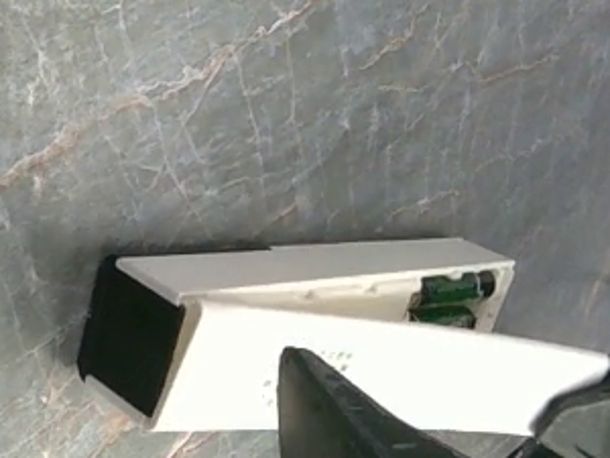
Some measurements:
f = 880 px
Q1. what depth is pixel (312, 23) at
[metres] Roughly is fine. Return JSON.
A1. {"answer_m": 0.20}

Q2. Am I right that pixel (482, 412) is closer to the camera than pixel (454, 178), or not? Return JSON.
A2. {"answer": true}

Q3. Nearer to camera: pixel (226, 302), or pixel (334, 98)? Return JSON.
A3. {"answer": "pixel (226, 302)"}

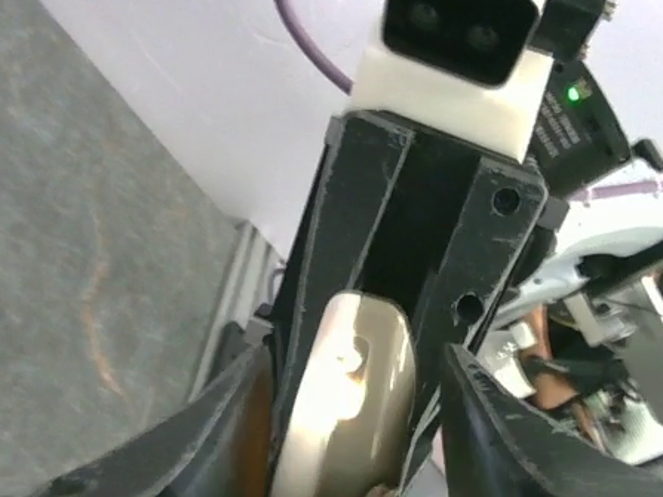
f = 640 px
Q4. what depth is the remote near (350, 395) at
[metres] Roughly is fine. Return JSON.
A4. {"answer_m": 0.11}

Q5. Am I right that pixel (377, 310) is closer to the camera than pixel (487, 122), or not? Return JSON.
A5. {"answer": true}

Q6. Nearer to camera: pixel (200, 230), or pixel (503, 261)? Return JSON.
A6. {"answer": "pixel (503, 261)"}

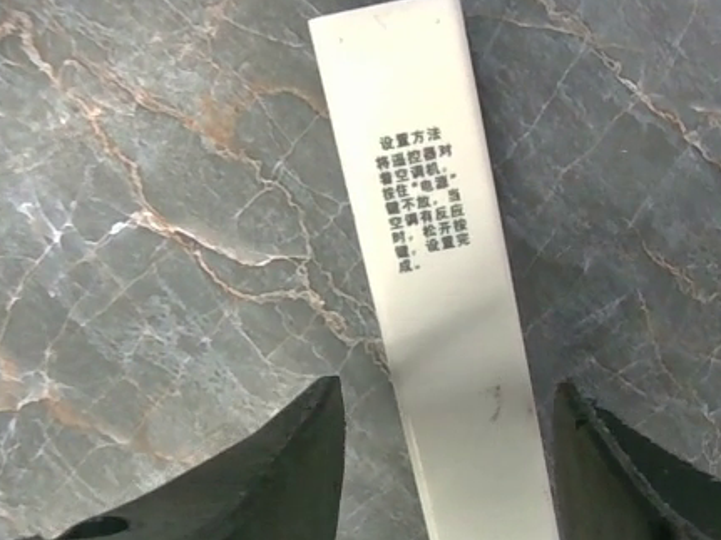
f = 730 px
Q7. what depth is the remote control near (444, 323) at
[metres] Roughly is fine. Return JSON.
A7. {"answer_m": 0.15}

